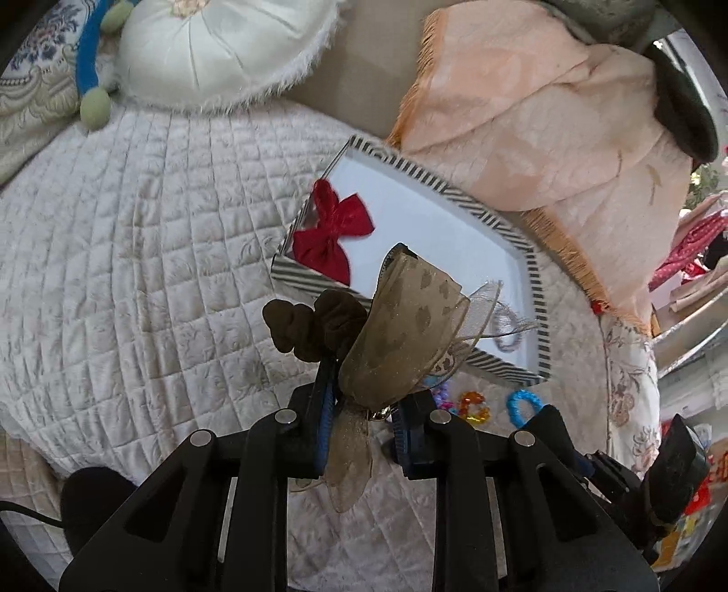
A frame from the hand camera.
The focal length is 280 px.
Tell me whether point (318, 340) is closer to the camera than point (406, 209). Reply YES or NO.
YES
please estimate depth for point (341, 453)
About 9.7 centimeters from the camera.
Farther one, point (500, 191) or point (427, 438)?
That's point (500, 191).
